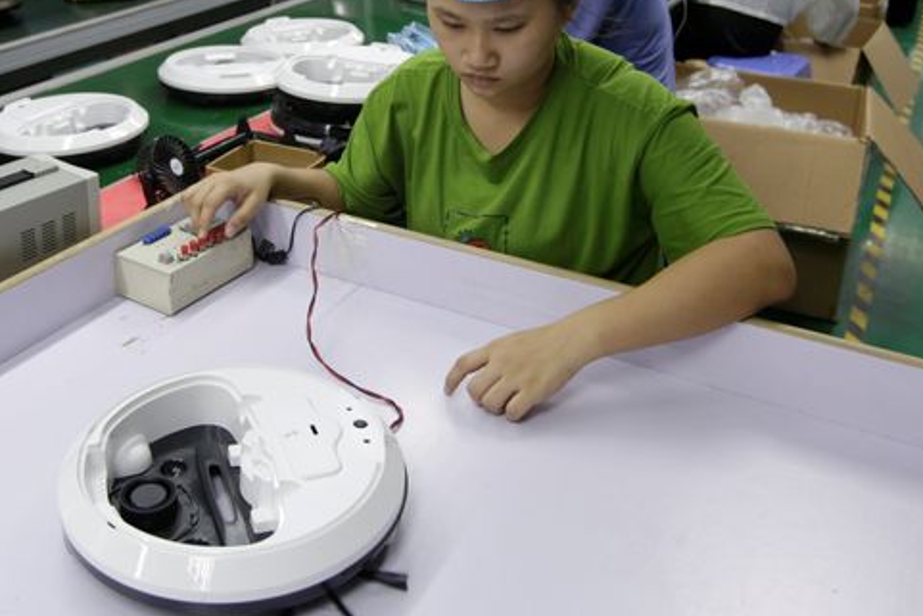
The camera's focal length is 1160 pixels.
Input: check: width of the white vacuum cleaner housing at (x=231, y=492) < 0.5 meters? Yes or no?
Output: Yes.
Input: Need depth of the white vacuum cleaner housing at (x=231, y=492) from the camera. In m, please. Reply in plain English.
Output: In this image, the depth of the white vacuum cleaner housing at (x=231, y=492) is roughly 1.022 meters.
